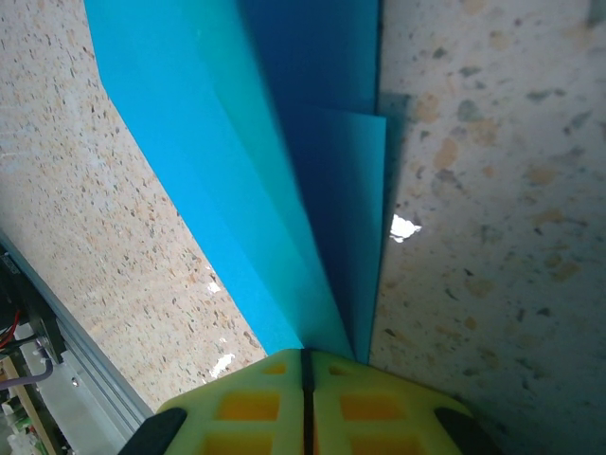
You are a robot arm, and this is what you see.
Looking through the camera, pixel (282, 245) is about 0.081 metres away.
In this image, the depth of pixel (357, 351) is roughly 0.080 metres.
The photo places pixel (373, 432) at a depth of 0.057 metres.
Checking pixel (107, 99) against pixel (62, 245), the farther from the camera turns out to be pixel (62, 245).
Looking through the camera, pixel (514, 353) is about 0.057 metres away.
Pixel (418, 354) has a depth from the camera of 0.070 metres.
